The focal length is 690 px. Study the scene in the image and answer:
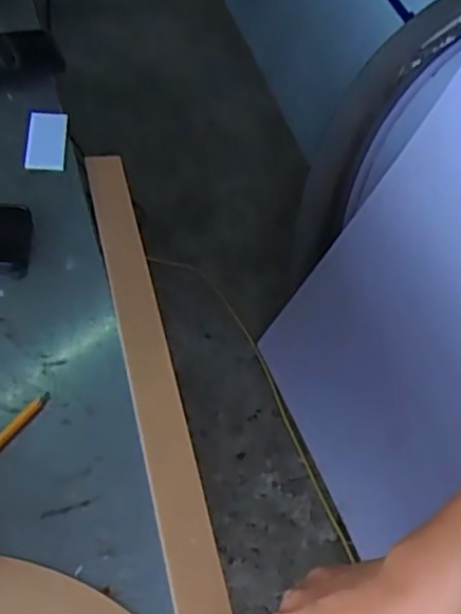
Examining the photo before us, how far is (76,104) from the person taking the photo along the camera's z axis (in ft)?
6.410

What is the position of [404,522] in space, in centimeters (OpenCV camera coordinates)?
(30.4, 37.7, 118.0)

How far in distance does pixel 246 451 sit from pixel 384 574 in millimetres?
1029

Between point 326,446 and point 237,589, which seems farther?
point 326,446

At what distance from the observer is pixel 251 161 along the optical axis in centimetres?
198.2

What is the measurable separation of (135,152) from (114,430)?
143.9 centimetres

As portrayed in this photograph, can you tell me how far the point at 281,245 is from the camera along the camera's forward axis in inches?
73.48

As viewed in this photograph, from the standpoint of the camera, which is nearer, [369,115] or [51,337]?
[51,337]

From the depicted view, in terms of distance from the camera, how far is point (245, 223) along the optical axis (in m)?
1.877

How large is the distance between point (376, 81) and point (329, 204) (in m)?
0.375

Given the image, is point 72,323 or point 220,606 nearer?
point 220,606

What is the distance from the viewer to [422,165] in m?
1.170

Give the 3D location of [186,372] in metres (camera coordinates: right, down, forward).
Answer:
(-0.093, 0.140, 1.465)

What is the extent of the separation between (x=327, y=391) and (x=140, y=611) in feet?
2.942

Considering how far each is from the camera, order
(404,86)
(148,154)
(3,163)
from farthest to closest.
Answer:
(148,154), (404,86), (3,163)

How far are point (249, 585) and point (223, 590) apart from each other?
2.576 feet

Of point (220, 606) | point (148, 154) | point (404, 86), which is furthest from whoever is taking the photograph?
point (148, 154)

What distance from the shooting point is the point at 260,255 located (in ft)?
6.060

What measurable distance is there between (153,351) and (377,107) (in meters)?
1.062

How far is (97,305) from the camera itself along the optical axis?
63.8cm

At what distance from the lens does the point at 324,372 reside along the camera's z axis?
1332mm

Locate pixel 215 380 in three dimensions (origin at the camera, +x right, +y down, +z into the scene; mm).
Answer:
(-33, 159, 1468)

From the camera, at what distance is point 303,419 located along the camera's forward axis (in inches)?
54.65
